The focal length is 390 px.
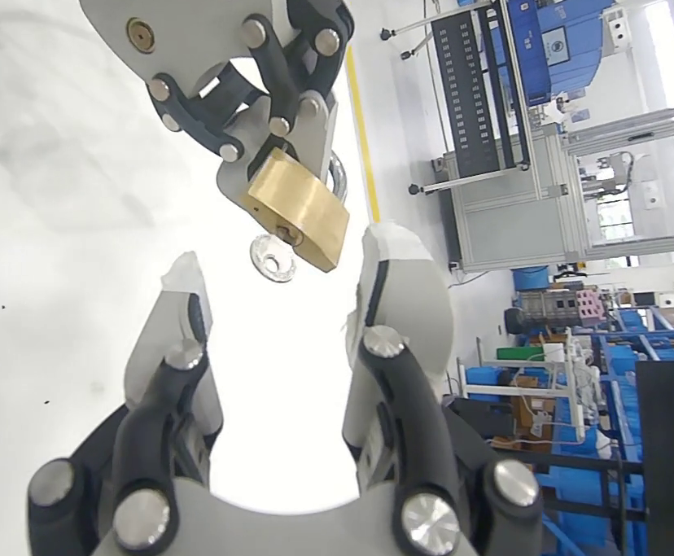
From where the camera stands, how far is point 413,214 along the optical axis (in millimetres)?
2681

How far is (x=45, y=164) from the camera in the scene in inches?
7.38

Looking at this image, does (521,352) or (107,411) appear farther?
(521,352)

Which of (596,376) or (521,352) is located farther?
(521,352)

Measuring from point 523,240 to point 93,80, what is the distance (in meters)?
3.085

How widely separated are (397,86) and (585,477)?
8.774 ft

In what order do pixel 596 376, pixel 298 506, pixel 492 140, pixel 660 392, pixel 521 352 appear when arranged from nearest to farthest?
1. pixel 298 506
2. pixel 660 392
3. pixel 492 140
4. pixel 596 376
5. pixel 521 352

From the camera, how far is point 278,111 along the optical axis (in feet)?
0.467

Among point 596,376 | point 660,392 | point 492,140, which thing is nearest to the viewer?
point 660,392

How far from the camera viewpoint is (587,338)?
492.6cm

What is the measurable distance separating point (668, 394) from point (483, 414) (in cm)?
80.6

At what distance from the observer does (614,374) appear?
12.801ft

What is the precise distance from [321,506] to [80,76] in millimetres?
406

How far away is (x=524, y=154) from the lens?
2430 millimetres

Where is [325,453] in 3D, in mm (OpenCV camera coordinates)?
(-10, 171, 387)

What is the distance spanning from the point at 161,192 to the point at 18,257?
103mm

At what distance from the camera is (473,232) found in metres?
3.084

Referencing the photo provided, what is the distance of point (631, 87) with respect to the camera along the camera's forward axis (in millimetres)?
4539

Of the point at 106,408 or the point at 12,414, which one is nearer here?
the point at 12,414

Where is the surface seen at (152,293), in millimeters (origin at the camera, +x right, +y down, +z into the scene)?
(-118, 10, 238)

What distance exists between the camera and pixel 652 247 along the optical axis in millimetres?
3055

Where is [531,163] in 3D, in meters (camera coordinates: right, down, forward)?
(1.174, -0.695, 2.472)

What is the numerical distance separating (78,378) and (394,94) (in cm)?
285.9
